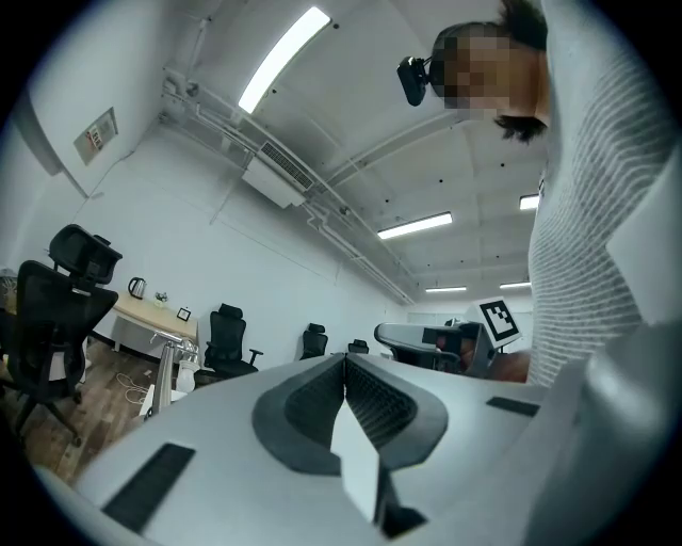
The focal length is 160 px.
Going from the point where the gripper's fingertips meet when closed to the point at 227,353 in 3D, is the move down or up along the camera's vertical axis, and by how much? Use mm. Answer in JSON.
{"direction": "down", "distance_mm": 943}

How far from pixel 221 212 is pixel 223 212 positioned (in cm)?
3.2

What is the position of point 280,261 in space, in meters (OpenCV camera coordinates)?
(-1.050, -0.201, 2.655)

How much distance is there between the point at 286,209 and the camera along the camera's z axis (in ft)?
9.227

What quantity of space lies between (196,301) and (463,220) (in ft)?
15.690

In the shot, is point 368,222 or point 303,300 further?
point 368,222

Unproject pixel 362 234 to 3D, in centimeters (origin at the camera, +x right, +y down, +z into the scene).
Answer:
(47.2, -88.8, 353.5)

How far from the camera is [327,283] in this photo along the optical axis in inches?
132.91

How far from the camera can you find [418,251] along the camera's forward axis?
426.0 centimetres

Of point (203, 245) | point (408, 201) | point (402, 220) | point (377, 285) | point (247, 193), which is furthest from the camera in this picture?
point (377, 285)

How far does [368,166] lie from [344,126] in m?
0.667

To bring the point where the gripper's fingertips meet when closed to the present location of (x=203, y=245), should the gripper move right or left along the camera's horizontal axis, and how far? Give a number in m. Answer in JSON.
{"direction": "left", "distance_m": 1.905}

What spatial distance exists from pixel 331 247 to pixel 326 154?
6.318ft

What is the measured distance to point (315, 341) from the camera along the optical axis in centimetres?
275.8

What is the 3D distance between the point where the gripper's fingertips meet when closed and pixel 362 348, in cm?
379.2

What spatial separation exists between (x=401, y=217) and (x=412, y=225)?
1089 millimetres

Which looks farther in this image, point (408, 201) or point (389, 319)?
point (389, 319)

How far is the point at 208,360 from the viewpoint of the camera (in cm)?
125.4

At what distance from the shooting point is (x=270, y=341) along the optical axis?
7.651ft

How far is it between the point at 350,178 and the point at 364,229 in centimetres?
139.7

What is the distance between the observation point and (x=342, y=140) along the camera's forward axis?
1.872m

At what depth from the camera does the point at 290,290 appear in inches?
107.34

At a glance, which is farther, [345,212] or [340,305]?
[340,305]

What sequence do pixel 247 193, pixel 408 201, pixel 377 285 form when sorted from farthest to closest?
pixel 377 285, pixel 408 201, pixel 247 193

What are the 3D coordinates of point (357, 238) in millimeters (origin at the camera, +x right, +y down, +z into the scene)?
(382, -860, 3854)

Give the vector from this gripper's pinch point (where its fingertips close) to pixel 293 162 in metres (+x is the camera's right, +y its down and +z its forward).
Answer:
(-0.672, -1.581, 1.796)

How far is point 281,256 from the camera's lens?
267.5 cm
